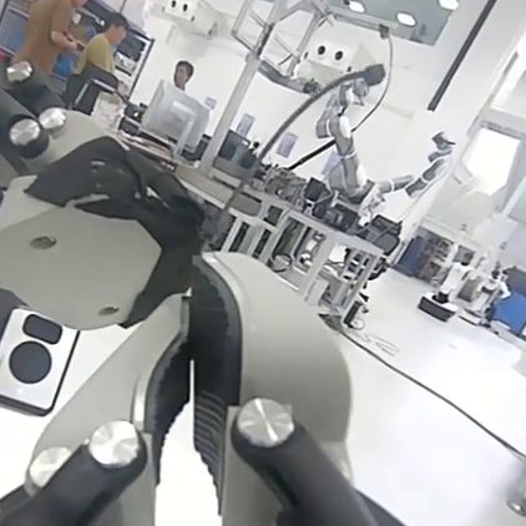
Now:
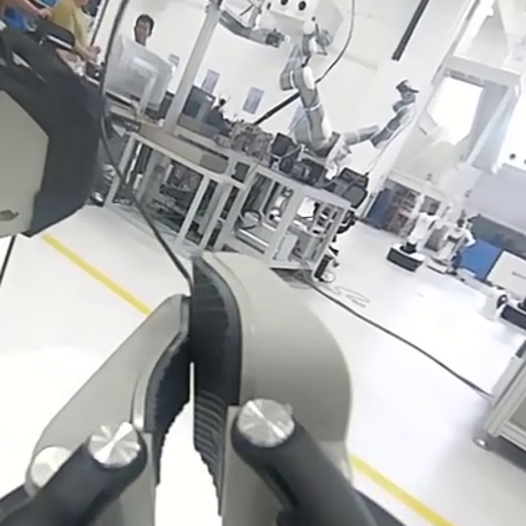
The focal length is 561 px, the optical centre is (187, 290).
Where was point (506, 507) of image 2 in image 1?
out of view
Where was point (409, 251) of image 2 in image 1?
[441, 300]
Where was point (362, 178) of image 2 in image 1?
[395, 226]
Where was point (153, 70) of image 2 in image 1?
[192, 114]
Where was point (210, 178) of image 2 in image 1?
[242, 220]
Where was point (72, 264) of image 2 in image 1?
hidden
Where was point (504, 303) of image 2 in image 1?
out of view
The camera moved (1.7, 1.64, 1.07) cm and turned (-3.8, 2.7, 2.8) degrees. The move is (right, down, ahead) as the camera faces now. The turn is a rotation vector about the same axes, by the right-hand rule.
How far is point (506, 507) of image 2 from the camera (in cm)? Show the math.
Match in image 1: out of view, so can't triangulate
Depth ≈ 244.4 cm
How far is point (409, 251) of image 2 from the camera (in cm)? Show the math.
Match in image 1: (441, 300)
Lens distortion: small
Corrected for the turn = (441, 300) rotated by (3.8, -2.7, -2.8) degrees = (409, 251)
Shift in x = 409 − 409 = 0 px, too small to triangulate
Depth ≈ 653.0 cm
